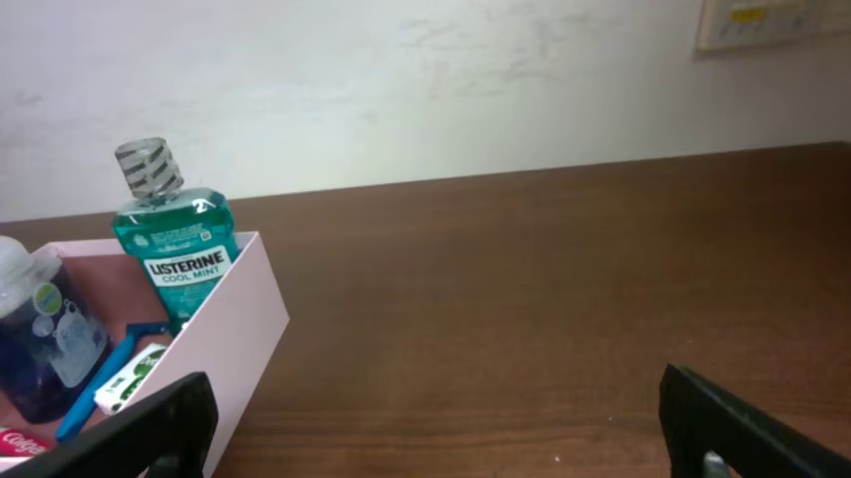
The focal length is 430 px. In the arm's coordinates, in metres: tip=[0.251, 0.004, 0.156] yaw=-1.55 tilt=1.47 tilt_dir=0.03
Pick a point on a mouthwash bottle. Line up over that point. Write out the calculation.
Mouthwash bottle: pixel (173, 252)
Where the gripper would land: below the image
Gap right in the image ≈ -0.188 m
Gap up in the image ≈ 0.194 m
Image right, in the arm's axes = (cos(yaw), sin(yaw)) = (cos(-1.55), sin(-1.55)) = (0.021, -1.000)
Image up, in the arm's axes = (-sin(yaw), cos(yaw)) = (1.000, 0.021)
Move = gap right × image right + gap up × image up = -0.188 × (0.021, -1.000) + 0.194 × (1.000, 0.021) = (0.190, 0.192) m
Target = tip + move = (0.251, 0.004) + (0.190, 0.192) = (0.441, 0.196) m
Length of the move = √(0.190² + 0.192²) = 0.270 m
Lined up before moving (within 0.02 m)? 0.270 ≥ 0.02, so no
